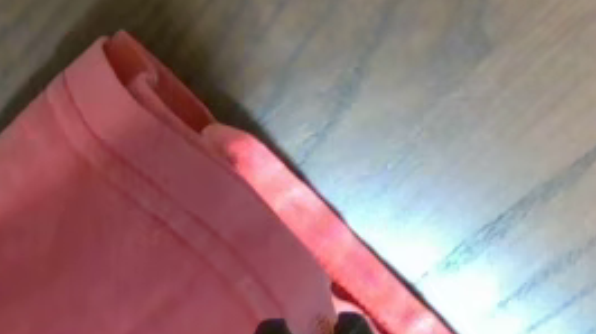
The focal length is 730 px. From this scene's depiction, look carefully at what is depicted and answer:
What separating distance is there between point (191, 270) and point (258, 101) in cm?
4.8

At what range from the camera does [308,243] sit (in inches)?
8.05

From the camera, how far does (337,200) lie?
0.21 m

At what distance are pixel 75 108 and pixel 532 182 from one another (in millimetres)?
131

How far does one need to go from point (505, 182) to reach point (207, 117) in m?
0.09

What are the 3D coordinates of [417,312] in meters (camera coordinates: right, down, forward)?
(0.036, 0.043, 0.219)

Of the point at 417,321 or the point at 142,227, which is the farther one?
the point at 417,321

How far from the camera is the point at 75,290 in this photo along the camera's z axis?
19.7 centimetres

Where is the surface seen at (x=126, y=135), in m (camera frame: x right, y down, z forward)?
(-0.043, -0.008, 0.184)

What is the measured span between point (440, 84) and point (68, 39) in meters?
0.10

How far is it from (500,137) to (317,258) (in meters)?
0.06

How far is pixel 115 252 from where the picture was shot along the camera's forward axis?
0.19 meters

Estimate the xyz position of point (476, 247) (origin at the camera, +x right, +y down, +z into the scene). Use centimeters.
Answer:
(5.3, 2.4, 21.9)

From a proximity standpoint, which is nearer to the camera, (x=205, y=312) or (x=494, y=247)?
(x=205, y=312)

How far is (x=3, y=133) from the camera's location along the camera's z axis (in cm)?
18.8

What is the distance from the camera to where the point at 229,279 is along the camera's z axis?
0.20 metres

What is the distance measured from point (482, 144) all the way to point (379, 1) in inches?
2.04

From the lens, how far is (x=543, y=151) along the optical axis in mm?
213

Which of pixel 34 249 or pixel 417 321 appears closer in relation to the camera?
pixel 34 249

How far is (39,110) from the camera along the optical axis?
0.606 ft

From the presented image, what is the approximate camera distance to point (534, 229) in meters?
0.22
